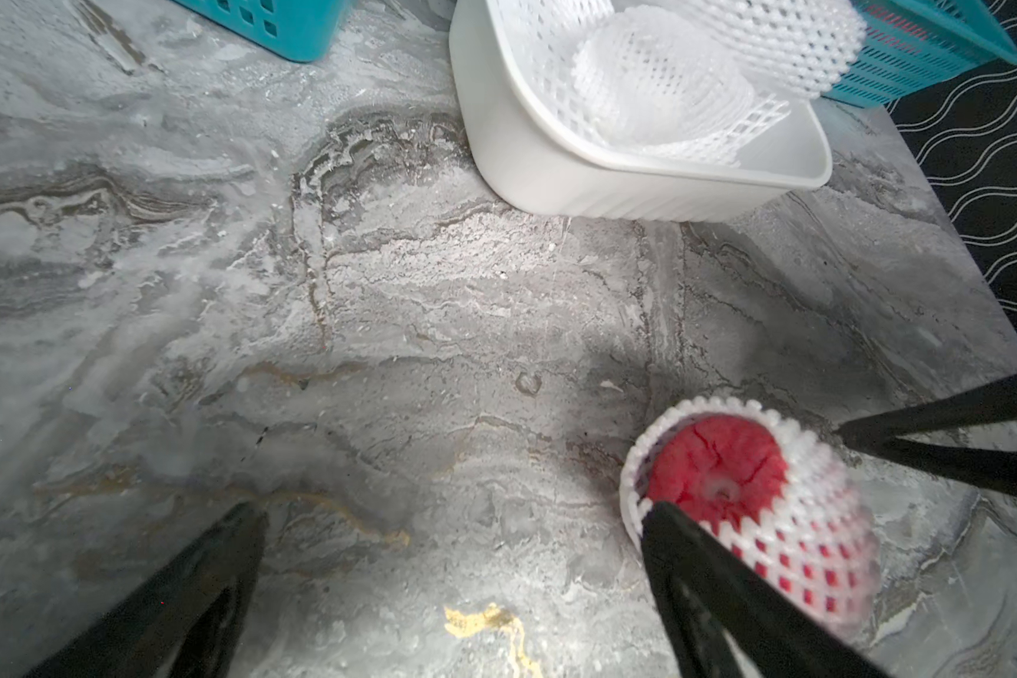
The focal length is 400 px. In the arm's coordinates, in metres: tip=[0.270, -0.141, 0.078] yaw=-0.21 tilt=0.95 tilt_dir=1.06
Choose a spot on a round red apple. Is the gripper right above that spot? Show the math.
Round red apple: at (713, 460)
Going straight down, the gripper lands at: (390, 517)
Gap right in the image ≈ 0.109 m
Gap up in the image ≈ 0.017 m
Image right, in the arm's axes = (cos(yaw), sin(yaw)) = (cos(-0.21), sin(-0.21)) = (0.978, -0.208)
Image up, in the arm's axes = (-sin(yaw), cos(yaw)) = (0.208, 0.978)
Move = gap right × image right + gap up × image up = 0.109 × (0.978, -0.208) + 0.017 × (0.208, 0.978) = (0.110, -0.006) m
Target = tip + move = (0.270, -0.141) + (0.110, -0.006) = (0.380, -0.147) m
Distance to move = √(0.110² + (-0.006)²) = 0.110 m
Lined up (within 0.02 m)? 0.110 ≥ 0.02, so no
